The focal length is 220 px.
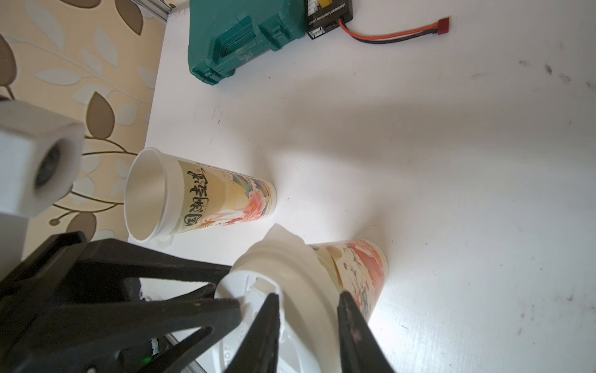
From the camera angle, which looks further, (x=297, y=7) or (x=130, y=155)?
(x=130, y=155)

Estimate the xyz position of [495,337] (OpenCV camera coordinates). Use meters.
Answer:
(0.181, 0.129, 0.194)

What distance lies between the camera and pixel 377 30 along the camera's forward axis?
0.277 m

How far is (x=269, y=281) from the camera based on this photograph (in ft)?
0.358

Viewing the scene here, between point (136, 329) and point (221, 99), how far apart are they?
0.424 meters

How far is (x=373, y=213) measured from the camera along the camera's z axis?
261 mm

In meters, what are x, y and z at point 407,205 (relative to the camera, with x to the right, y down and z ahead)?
(0.125, 0.020, 0.241)

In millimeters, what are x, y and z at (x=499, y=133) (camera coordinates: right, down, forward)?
(196, -48, 203)

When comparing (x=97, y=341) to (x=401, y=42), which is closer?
(x=97, y=341)

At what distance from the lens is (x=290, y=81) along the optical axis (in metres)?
0.350

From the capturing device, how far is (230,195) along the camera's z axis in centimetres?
26.1

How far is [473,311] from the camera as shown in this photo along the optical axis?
0.668 feet

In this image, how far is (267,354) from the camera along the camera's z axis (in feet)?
0.236

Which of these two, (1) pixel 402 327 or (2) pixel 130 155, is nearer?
(1) pixel 402 327

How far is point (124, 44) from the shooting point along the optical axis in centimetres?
60.5

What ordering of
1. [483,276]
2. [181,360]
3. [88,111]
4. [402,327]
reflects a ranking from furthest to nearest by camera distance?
1. [88,111]
2. [402,327]
3. [483,276]
4. [181,360]

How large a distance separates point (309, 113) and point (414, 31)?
0.157 meters

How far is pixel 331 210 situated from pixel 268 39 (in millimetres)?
268

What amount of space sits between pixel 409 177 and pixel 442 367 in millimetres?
181

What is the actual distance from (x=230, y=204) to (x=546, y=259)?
0.308 metres

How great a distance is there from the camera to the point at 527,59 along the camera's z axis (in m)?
0.195

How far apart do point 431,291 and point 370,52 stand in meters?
0.277

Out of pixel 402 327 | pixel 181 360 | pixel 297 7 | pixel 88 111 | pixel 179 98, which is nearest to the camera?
pixel 181 360
